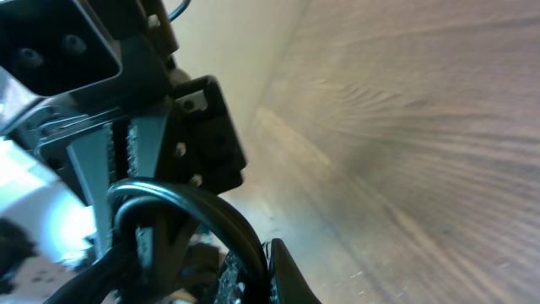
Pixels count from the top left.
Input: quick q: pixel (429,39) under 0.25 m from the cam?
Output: No.
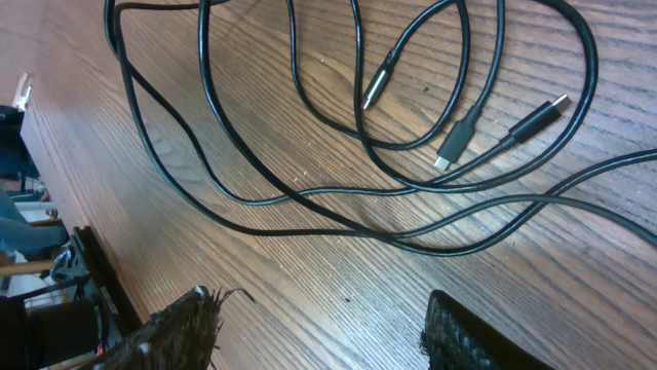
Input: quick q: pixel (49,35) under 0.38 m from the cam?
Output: No.
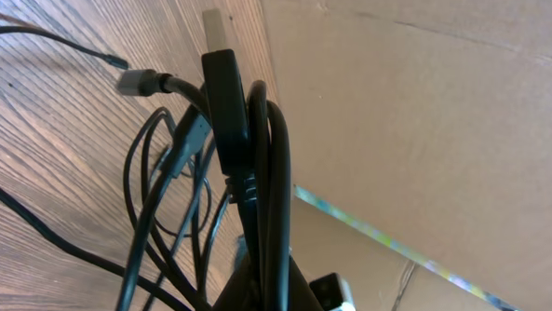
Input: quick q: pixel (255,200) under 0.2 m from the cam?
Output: Yes.
